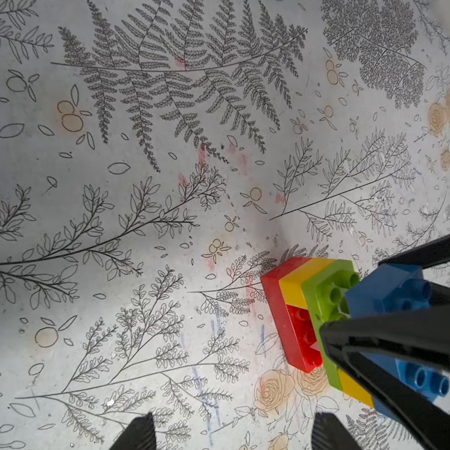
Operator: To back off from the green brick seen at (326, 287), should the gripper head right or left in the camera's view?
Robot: left
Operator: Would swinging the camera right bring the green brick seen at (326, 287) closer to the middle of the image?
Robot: yes
